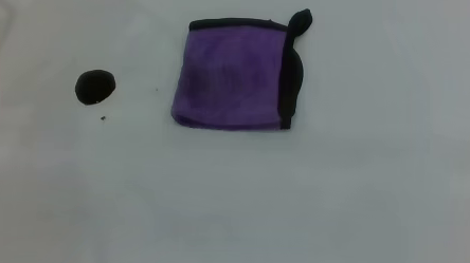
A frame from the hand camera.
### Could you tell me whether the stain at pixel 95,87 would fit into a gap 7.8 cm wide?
yes

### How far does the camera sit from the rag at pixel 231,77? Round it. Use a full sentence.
The rag at pixel 231,77 lies at roughly 60 cm from the camera.

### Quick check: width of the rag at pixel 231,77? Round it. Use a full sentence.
The width across the rag at pixel 231,77 works out to 11 cm.

